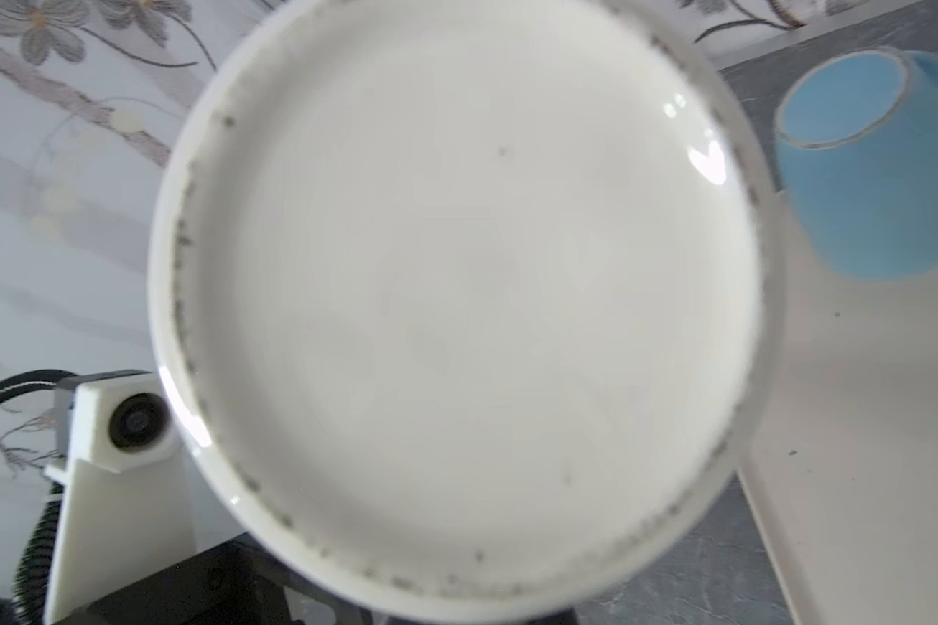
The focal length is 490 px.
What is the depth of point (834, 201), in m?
0.24
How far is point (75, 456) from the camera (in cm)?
17.8
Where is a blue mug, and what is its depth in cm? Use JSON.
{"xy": [876, 165], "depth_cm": 22.6}
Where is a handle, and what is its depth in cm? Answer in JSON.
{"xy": [934, 67], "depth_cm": 22.6}
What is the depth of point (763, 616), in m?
0.26
